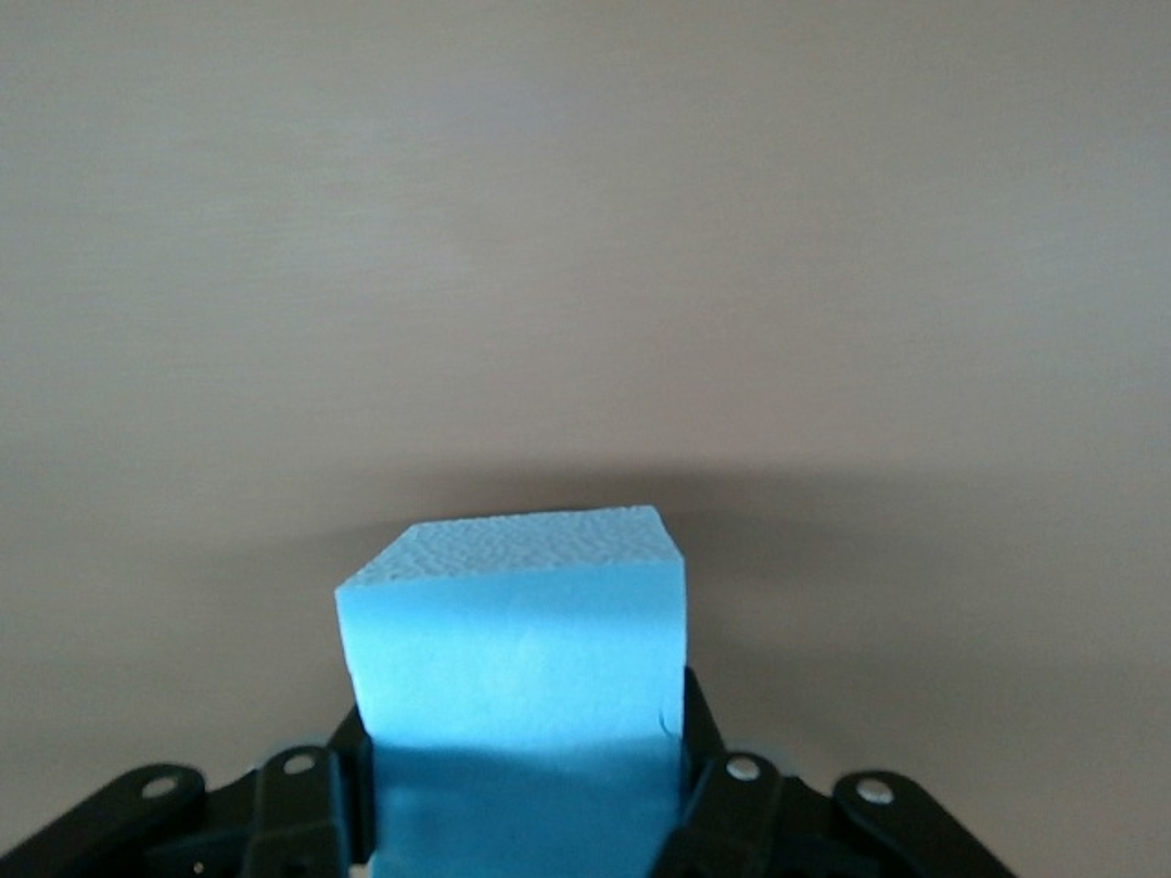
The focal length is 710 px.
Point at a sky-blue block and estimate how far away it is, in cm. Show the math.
Pixel: (515, 644)
Edges: (362, 709), (681, 689)
Size in pixels = sqrt((681 - 362)**2 + (709 - 689)**2) = 320 px
Actual size ~ 5.5 cm
Depth = focal length * actual size / size in pixels = 710 * 5.5 / 320 = 12.2 cm
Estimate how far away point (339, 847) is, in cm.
8.9
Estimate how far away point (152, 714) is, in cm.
19.5
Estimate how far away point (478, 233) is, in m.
0.19
